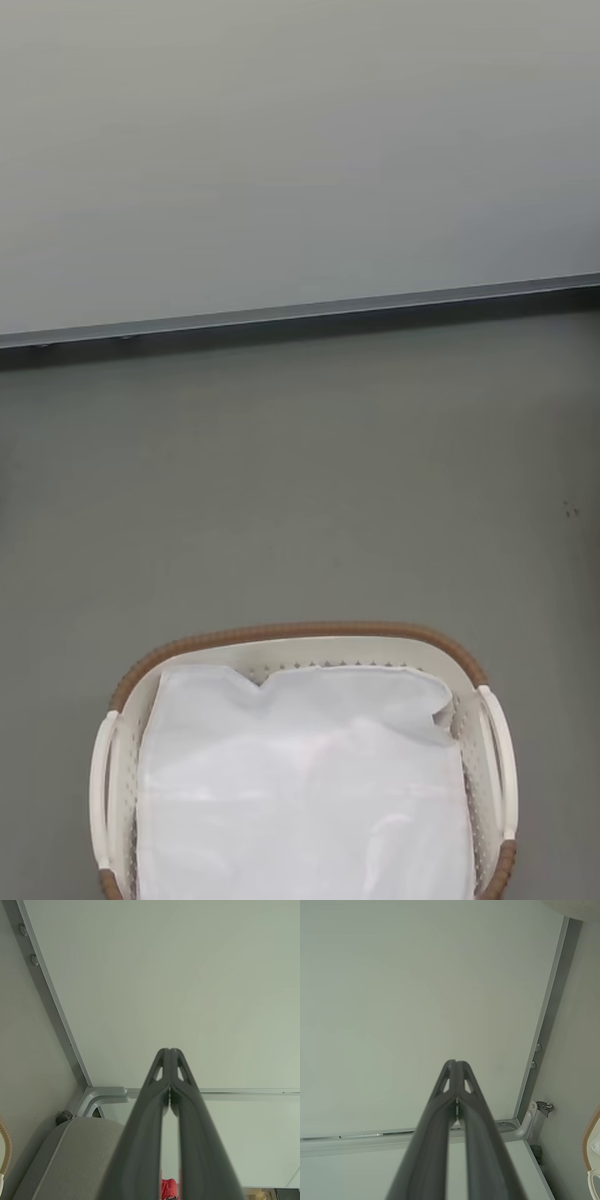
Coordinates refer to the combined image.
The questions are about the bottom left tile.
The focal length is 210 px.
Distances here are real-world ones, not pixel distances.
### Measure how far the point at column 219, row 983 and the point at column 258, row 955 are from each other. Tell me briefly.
Straight line: 5 inches.

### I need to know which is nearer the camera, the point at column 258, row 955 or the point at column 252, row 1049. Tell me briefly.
The point at column 258, row 955.

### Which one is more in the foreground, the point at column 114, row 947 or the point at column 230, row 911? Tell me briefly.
Going with the point at column 230, row 911.

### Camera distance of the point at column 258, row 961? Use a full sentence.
The camera is 22 inches from the point at column 258, row 961.

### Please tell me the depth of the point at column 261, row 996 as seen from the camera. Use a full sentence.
The camera is 24 inches from the point at column 261, row 996.

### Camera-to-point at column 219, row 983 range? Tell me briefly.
Close to 24 inches.

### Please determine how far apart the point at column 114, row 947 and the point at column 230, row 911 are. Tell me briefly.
They're about 13 inches apart.

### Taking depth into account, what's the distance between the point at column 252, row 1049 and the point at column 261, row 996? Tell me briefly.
About 8 inches apart.

